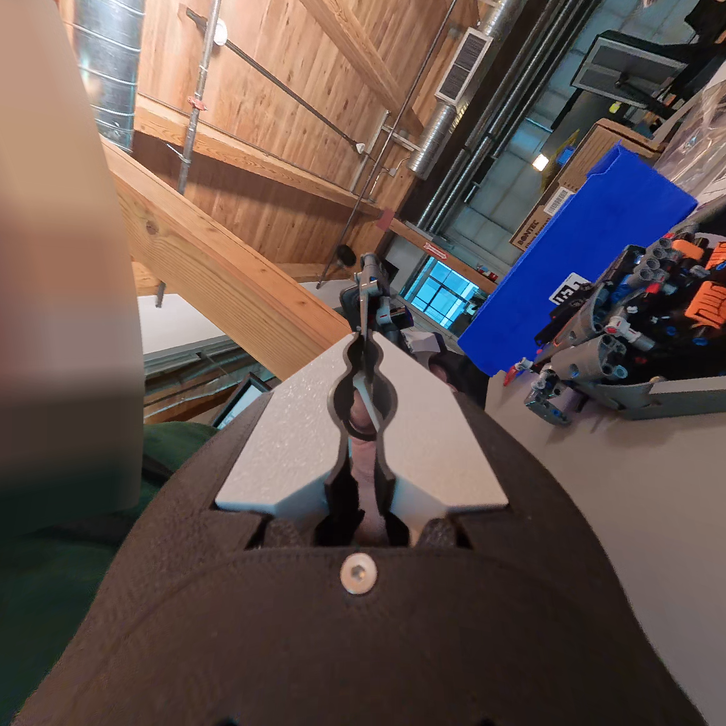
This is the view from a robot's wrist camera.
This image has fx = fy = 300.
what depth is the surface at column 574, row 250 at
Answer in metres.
~0.365 m.
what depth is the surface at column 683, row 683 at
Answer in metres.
~0.090 m.
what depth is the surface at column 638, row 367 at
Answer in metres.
~0.179 m.
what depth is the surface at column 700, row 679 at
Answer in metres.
~0.088 m.
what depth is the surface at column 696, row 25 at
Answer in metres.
~2.871 m.
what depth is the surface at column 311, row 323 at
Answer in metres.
~0.712 m.
